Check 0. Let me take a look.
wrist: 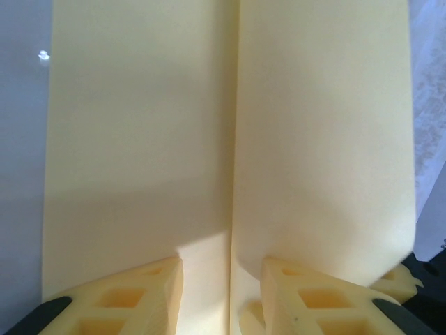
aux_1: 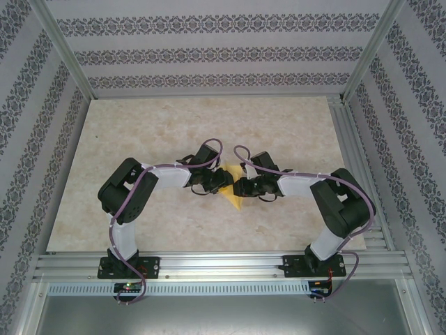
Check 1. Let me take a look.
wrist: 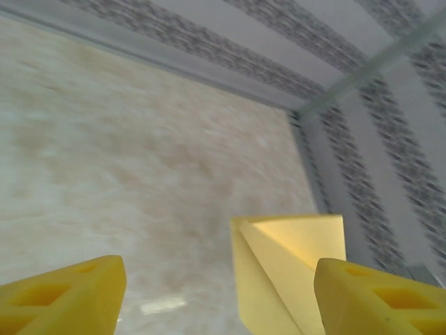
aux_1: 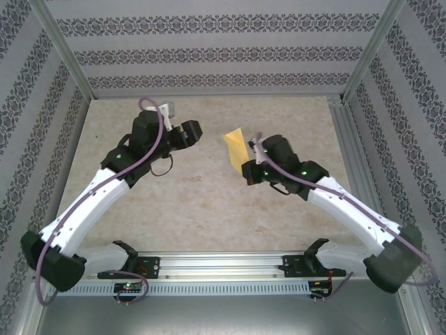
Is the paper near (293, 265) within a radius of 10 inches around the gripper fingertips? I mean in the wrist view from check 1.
Yes
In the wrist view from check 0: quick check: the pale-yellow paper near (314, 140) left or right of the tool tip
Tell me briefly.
The pale-yellow paper near (314, 140)? right.
